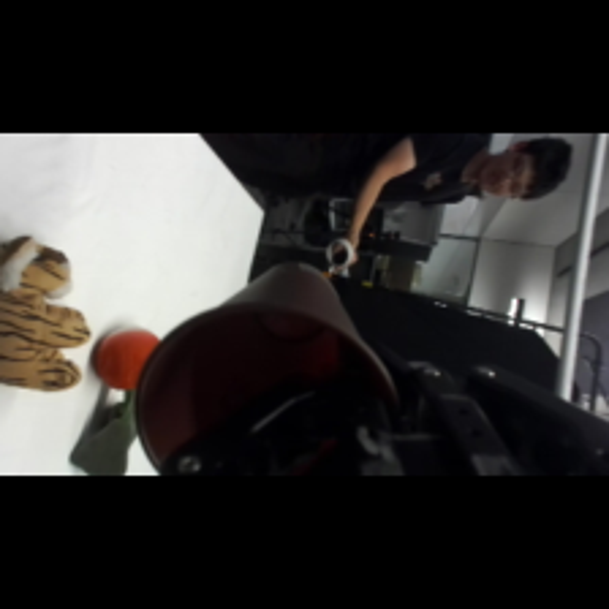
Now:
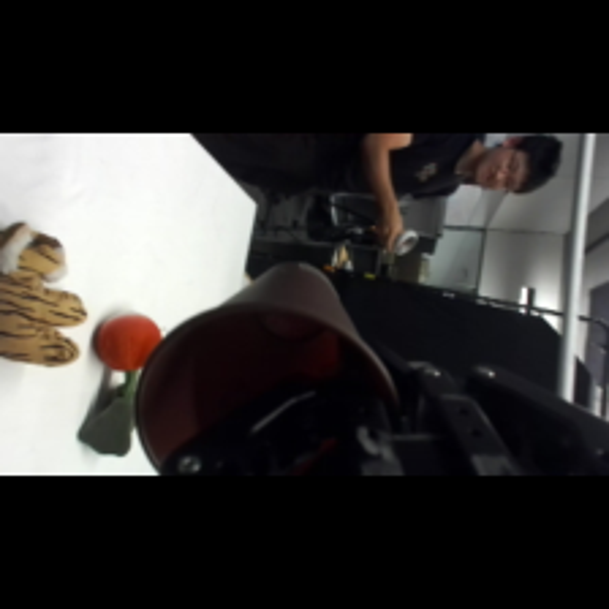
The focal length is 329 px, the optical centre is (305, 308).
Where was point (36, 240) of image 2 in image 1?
[41, 255]
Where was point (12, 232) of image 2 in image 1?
[16, 247]
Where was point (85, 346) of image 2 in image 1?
[84, 364]
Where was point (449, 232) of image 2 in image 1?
[444, 240]
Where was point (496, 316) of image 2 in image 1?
[493, 331]
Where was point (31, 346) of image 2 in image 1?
[28, 370]
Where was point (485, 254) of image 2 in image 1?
[478, 264]
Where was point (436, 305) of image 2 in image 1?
[434, 317]
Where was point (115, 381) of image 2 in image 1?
[113, 400]
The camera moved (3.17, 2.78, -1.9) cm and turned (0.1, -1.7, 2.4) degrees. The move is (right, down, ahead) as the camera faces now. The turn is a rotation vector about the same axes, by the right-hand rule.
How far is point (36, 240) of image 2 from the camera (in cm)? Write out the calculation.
In image 1: (41, 255)
Lens distortion: small
Corrected for the turn = (41, 255) rotated by (-0.1, 1.7, -2.4) degrees = (55, 267)
Parallax in y = 267 − 240 = 27 px
Pixels from centre = 267 − 308 = -41 px
Depth = (focal length × move down − pixels from centre × move ahead) ÷ parallax = (329 × 2.78 − (-41) × (-1.9)) ÷ 27 = (914.62 − 77.9) ÷ 27 = 836.72 ÷ 27 = 31.0 cm
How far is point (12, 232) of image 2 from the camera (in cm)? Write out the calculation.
In image 1: (16, 247)
Lens distortion: small
Corrected for the turn = (16, 247) rotated by (-0.1, 1.7, -2.4) degrees = (31, 261)
Parallax in y = 261 − 232 = 29 px
Pixels from centre = 261 − 308 = -47 px
Depth = (focal length × move down − pixels from centre × move ahead) ÷ parallax = (329 × 2.78 − (-47) × (-1.9)) ÷ 29 = (914.62 − 89.3) ÷ 29 = 825.32 ÷ 29 = 28.5 cm
